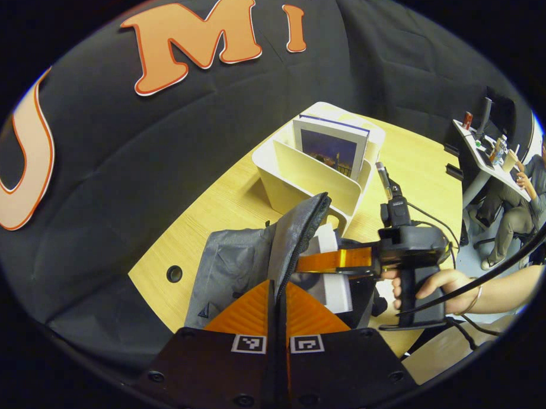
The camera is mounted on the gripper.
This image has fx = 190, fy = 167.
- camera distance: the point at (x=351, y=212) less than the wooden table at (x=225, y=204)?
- Yes
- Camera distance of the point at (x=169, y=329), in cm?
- 34.4 centimeters
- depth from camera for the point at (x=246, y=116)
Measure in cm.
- 55.2 centimeters
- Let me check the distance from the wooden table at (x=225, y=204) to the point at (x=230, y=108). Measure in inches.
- 13.2 inches
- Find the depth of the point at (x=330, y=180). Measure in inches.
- 16.5 inches
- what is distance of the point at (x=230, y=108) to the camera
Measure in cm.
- 47.7 centimeters
